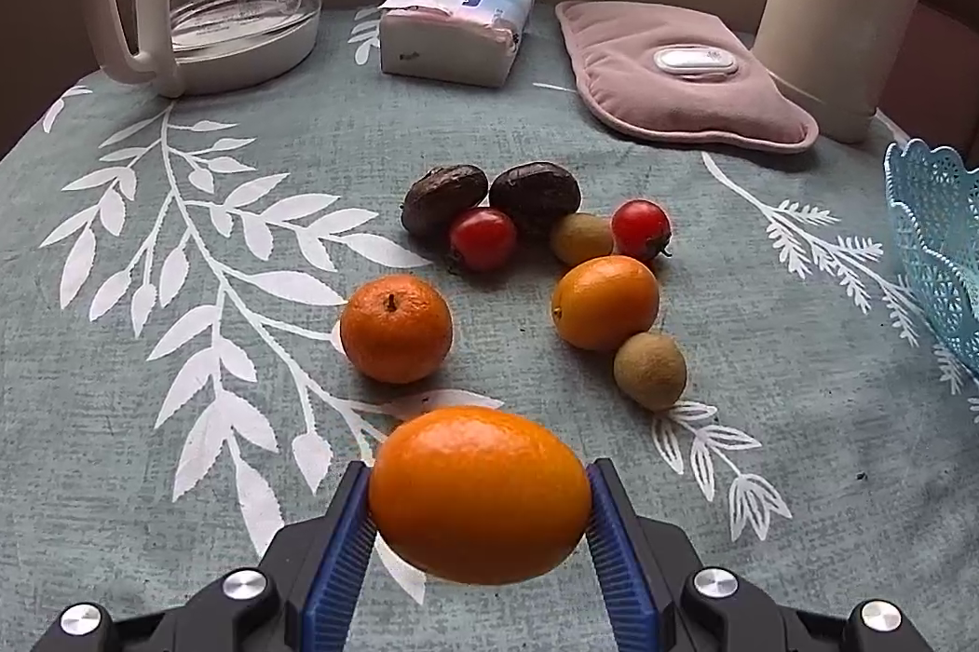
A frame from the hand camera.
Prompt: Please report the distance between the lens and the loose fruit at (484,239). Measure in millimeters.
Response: 239 mm

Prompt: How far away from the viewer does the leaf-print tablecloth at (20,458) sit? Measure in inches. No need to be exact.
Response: 6 in

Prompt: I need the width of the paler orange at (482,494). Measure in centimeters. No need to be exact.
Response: 4 cm

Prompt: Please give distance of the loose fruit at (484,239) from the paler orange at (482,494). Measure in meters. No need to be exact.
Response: 0.16 m

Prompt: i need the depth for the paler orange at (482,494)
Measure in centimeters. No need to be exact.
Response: 10 cm

